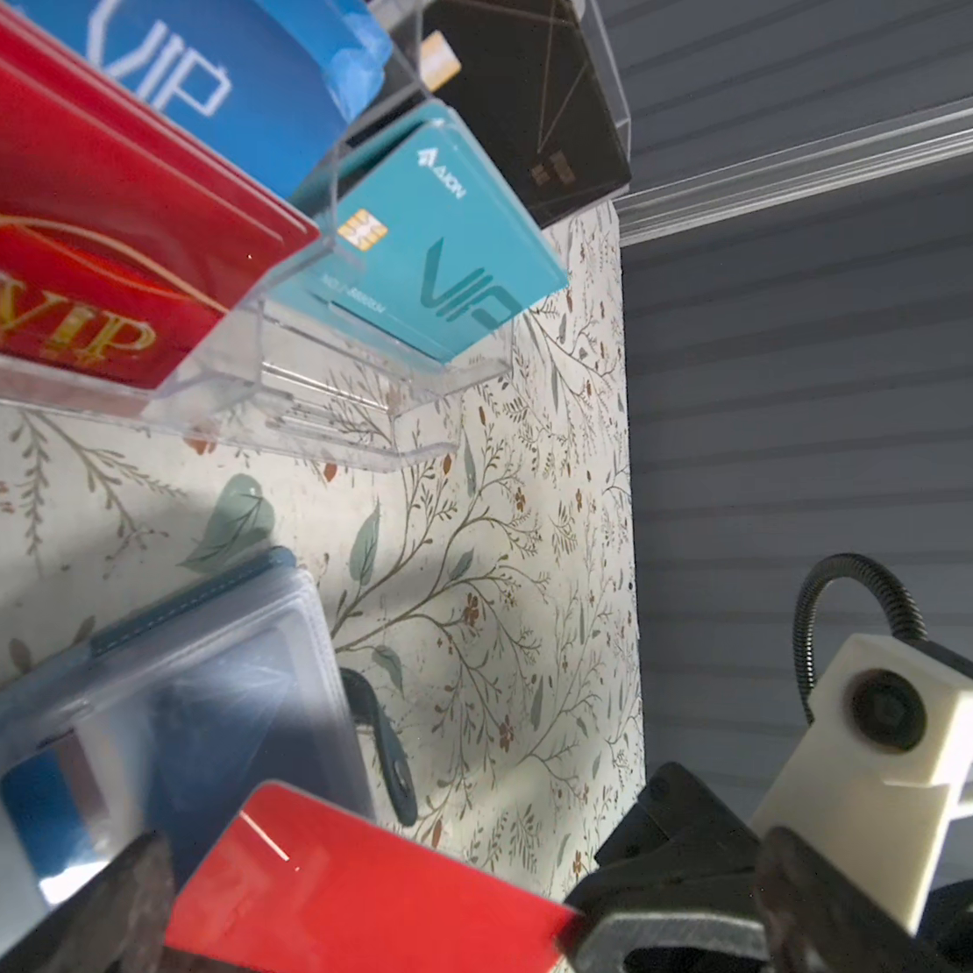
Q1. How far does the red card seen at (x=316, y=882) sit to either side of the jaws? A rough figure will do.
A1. 1 inch left

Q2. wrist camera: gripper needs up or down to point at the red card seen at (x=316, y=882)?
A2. down

